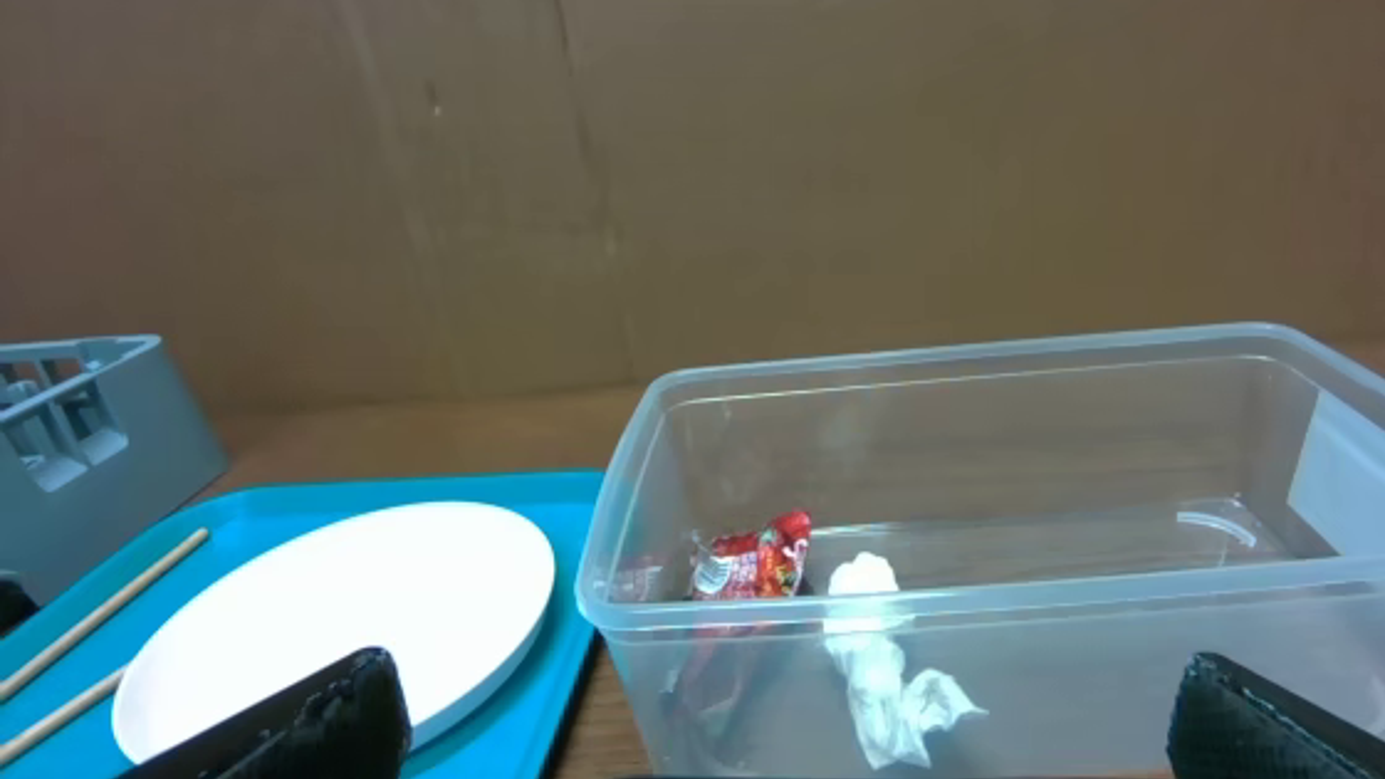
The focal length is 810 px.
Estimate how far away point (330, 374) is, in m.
0.656
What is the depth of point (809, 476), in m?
0.431
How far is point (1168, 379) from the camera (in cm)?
40.5
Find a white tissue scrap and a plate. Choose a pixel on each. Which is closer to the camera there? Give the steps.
White tissue scrap: pixel (899, 710), depth ~ 28.0 cm
Plate: pixel (421, 579), depth ~ 42.5 cm
Compare the depths: 28.0 < 42.5
Closer: white tissue scrap
